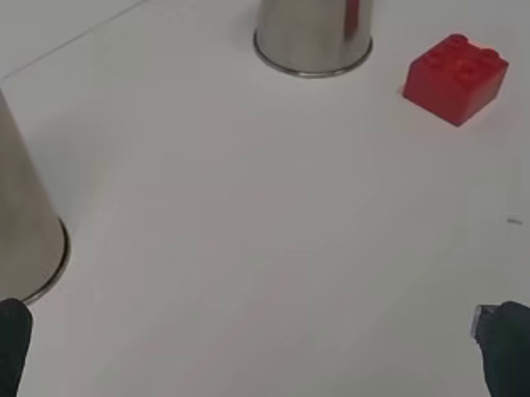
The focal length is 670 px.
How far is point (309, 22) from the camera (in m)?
0.306
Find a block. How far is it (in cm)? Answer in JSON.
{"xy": [455, 81], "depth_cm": 28.5}
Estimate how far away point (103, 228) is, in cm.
27.0
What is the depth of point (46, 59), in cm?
33.9
